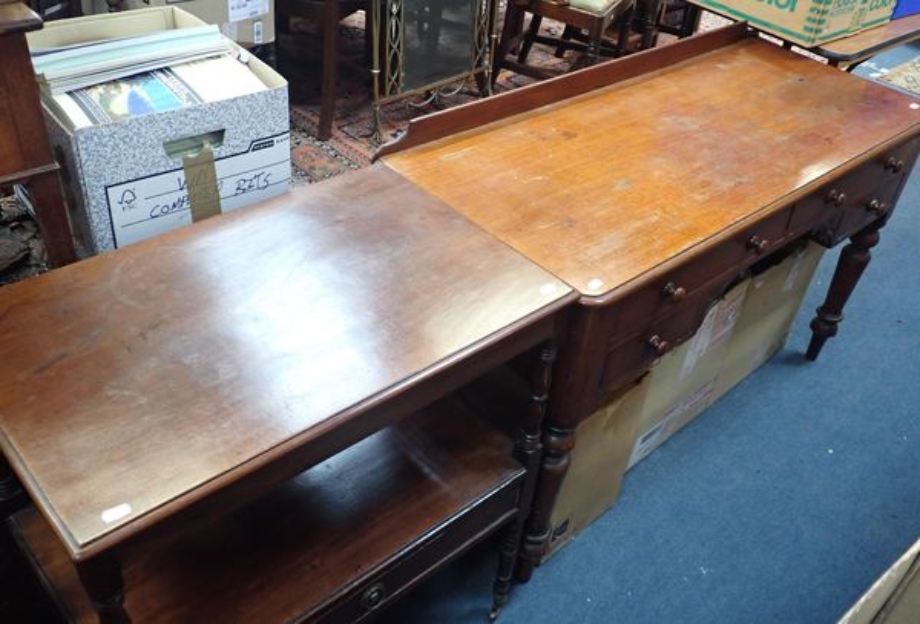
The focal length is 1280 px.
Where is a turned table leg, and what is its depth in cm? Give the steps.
Position in the image: (563, 425)
Edge pixels: (523, 578), (594, 308)
Apparent size = √((594 − 523)² + (578 − 308)²) = 279 px
True size ≈ 58.0 cm
Distance = focal length × true size / apparent size = 1280 × 58.0 / 279 = 266.1 cm
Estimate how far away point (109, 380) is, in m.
2.219
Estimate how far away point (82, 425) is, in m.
2.152
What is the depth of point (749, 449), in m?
3.501
